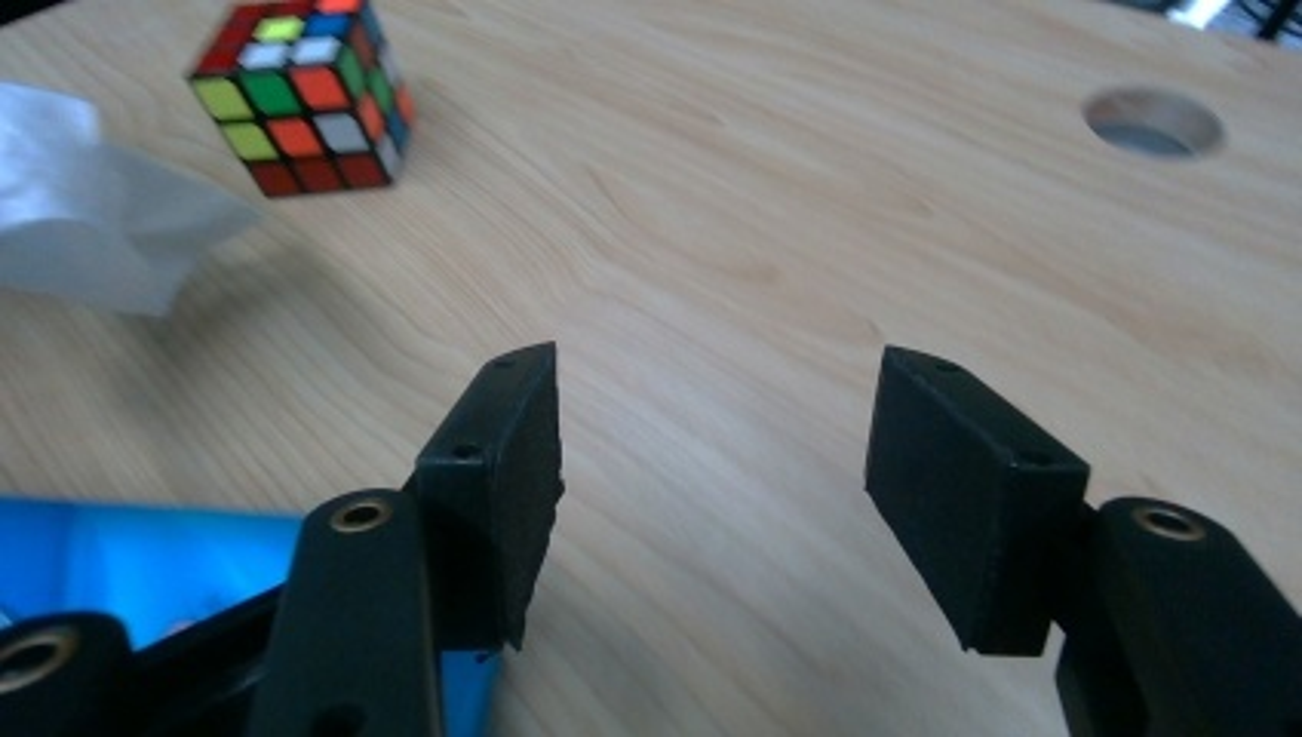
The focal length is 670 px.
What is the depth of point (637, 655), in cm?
16.2
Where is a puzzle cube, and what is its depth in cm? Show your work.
Position in the image: (296, 84)
Edges: (203, 106), (404, 87)
Apparent size = √((404 - 203)² + (106 - 87)²) = 202 px
Actual size ≈ 7.8 cm
Distance from the camera = focal length · actual size / apparent size = 670 · 7.8 / 202 = 25.9 cm
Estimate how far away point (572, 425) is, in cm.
20.3
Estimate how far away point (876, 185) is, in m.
0.258
